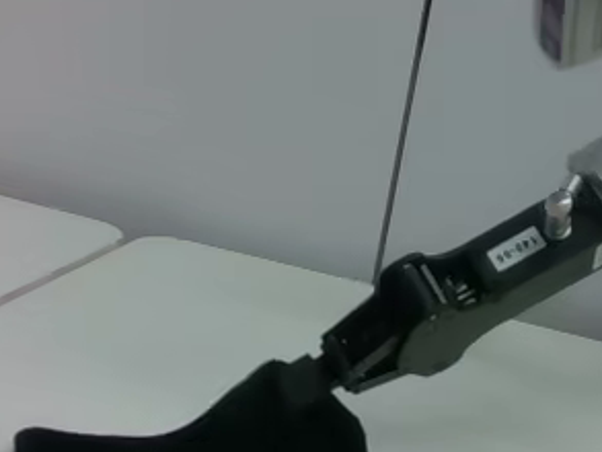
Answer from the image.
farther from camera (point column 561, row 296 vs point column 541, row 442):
point column 561, row 296
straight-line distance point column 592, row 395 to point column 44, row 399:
299 millimetres
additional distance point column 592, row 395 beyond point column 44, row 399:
121 millimetres
